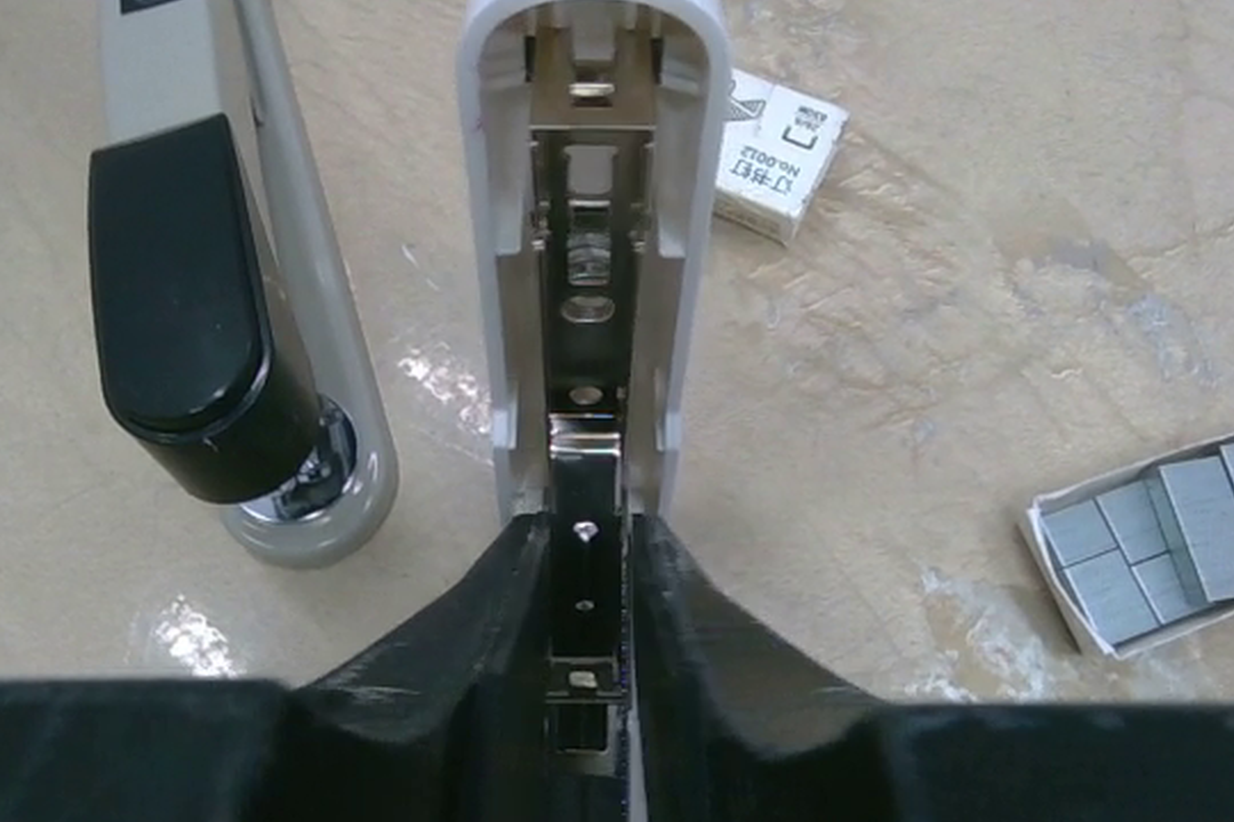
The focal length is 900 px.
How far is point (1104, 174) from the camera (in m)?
0.205
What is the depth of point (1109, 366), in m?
0.191
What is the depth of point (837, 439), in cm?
18.8
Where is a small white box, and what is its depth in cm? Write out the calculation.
Pixel: (782, 138)
Edge pixels: (742, 225), (792, 93)
Size in the image = √((792 − 742)² + (225 − 93)²) = 141 px
Actual size ≈ 3.0 cm
Depth = focal length × actual size ÷ size in the image = 900 × 3.0 ÷ 141 = 19.1 cm
